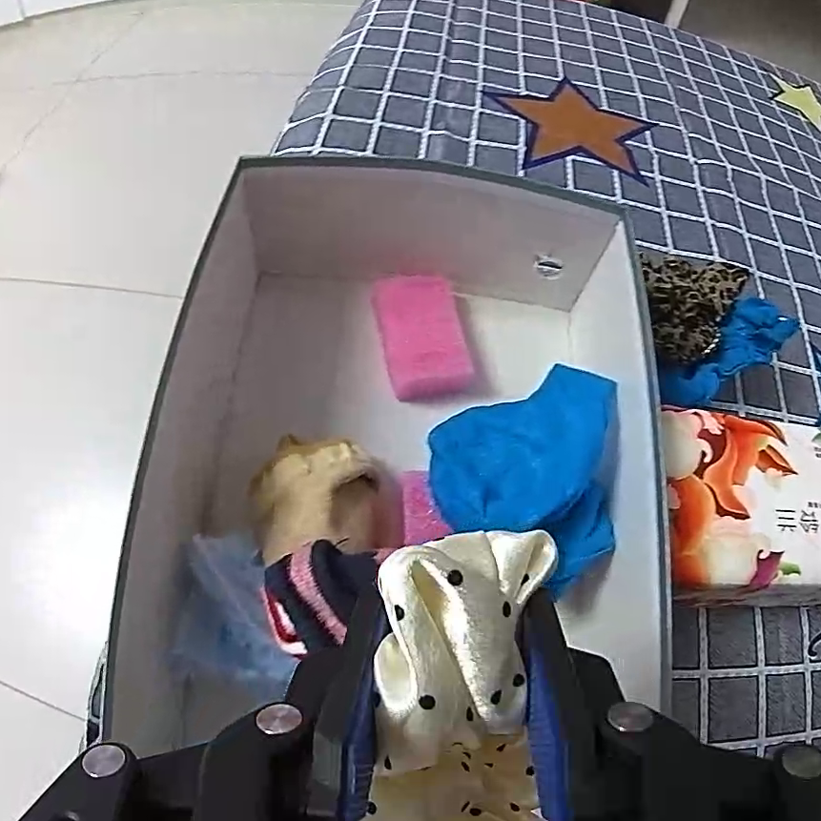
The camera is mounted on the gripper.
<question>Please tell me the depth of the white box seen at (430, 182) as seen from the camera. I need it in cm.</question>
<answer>approximately 27.3cm</answer>
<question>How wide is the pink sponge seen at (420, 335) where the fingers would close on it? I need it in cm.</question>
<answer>approximately 4.7cm</answer>
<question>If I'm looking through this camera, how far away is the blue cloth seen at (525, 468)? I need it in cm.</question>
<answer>approximately 25.5cm</answer>
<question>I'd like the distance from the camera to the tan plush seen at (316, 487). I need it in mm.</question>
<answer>approximately 249mm</answer>
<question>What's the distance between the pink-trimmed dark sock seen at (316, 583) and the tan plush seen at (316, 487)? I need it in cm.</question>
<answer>approximately 6.0cm</answer>
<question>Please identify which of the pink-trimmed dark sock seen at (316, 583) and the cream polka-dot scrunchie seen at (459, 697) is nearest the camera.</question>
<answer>the cream polka-dot scrunchie</answer>
